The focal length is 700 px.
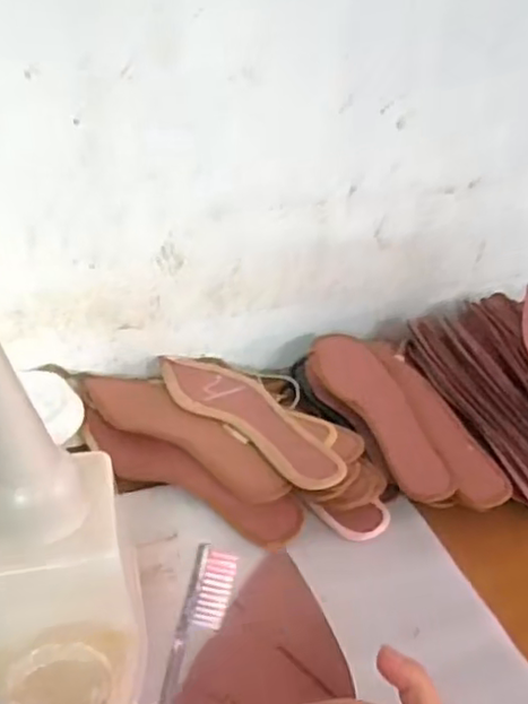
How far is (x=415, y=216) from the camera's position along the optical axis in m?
0.798

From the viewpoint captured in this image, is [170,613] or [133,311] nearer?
[170,613]

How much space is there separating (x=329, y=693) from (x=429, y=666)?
23.6cm

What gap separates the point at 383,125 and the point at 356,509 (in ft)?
1.226

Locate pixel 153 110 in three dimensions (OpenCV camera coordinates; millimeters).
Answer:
(-90, -189, 666)

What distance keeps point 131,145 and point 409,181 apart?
0.283m

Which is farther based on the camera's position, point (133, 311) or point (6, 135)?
point (133, 311)

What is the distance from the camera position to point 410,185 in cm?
78.1

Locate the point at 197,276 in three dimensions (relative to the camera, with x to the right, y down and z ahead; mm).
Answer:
(-64, -64, 747)

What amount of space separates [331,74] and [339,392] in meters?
0.283

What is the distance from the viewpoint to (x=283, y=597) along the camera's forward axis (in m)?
0.327

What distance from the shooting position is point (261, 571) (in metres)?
0.342

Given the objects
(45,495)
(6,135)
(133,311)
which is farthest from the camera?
(133,311)

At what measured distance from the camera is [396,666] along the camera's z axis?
264 mm

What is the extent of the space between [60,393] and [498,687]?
45.7cm

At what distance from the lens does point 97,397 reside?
2.350ft

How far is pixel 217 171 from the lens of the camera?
2.312 ft

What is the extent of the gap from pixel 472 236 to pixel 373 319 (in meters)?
0.148

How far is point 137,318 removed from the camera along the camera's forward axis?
74.7 centimetres

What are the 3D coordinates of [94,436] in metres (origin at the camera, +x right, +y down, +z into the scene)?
(-0.160, 0.088, 0.684)

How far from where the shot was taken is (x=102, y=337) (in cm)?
74.4

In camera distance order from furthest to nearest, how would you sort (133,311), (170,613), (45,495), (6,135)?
1. (133,311)
2. (6,135)
3. (170,613)
4. (45,495)
